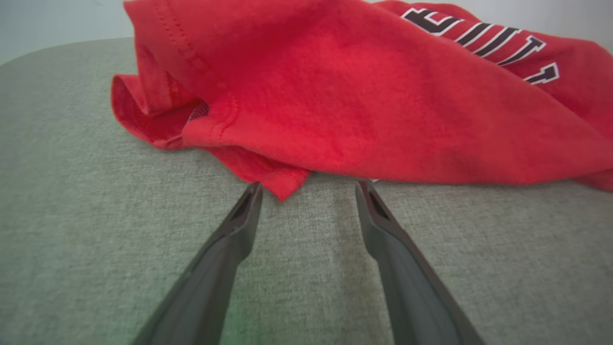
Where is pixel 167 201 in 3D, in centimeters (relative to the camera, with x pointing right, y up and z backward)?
(-6.5, -1.7, -11.1)

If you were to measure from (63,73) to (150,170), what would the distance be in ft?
0.547

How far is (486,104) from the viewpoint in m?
0.116

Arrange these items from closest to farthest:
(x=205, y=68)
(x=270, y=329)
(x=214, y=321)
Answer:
(x=214, y=321) < (x=270, y=329) < (x=205, y=68)

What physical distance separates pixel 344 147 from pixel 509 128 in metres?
0.091

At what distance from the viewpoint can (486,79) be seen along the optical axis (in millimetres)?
115

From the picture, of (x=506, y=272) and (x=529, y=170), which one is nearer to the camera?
(x=506, y=272)

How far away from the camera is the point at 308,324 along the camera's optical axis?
85 mm

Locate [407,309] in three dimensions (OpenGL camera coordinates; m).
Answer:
(0.026, -0.037, -0.058)

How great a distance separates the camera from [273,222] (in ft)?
0.351

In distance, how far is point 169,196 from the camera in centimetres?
11.2

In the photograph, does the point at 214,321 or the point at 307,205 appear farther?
the point at 307,205

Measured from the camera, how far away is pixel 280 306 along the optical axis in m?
0.088

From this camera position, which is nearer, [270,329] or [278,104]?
[270,329]

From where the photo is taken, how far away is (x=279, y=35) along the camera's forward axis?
10.3cm

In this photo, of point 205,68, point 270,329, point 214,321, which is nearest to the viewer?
point 214,321

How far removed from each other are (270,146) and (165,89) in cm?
6.1

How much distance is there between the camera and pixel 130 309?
0.083 meters

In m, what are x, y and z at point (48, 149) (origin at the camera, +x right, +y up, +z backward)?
(-0.149, 0.010, -0.128)

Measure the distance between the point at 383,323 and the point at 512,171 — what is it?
106 millimetres

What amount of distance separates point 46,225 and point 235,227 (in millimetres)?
97

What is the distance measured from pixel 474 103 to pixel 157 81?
15.6 cm

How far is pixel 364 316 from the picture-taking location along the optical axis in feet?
0.288
